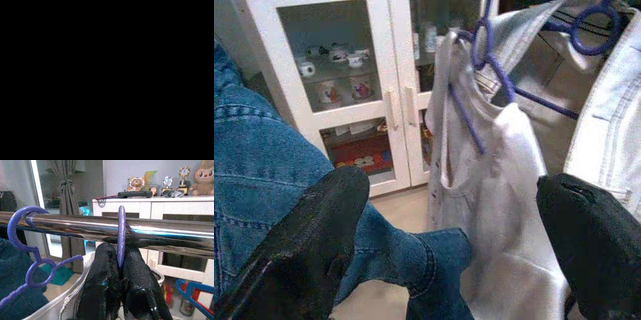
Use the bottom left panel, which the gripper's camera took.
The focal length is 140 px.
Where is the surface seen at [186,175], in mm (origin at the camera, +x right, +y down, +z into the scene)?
(540, -422, 906)

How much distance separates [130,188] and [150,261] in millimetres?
606

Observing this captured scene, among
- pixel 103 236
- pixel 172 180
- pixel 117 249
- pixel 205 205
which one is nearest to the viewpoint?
pixel 117 249

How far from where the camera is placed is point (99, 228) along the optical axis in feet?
0.360

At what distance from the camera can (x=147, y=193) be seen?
2.488ft

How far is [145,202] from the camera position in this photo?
75.0 cm

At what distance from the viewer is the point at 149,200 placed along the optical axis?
0.737 meters

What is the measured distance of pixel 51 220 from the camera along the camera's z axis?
0.130m

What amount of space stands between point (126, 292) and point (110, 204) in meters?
0.808

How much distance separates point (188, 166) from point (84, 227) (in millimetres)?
1109

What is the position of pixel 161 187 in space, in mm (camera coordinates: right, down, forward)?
(427, -395, 1045)

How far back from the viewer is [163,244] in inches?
3.69

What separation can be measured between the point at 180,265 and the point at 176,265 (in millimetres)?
20

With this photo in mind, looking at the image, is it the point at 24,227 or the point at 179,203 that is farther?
the point at 179,203

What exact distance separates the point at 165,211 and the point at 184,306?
0.656m

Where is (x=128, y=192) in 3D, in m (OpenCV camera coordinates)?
(0.138, -0.278, 0.822)

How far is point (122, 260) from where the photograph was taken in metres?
0.077

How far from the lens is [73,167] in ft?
4.368

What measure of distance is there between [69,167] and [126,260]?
4.841ft

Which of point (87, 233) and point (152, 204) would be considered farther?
point (152, 204)

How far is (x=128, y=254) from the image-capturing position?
84 millimetres

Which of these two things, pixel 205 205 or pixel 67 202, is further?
pixel 67 202

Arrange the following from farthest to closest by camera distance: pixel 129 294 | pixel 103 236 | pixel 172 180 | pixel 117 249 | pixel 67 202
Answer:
pixel 67 202 → pixel 172 180 → pixel 103 236 → pixel 117 249 → pixel 129 294
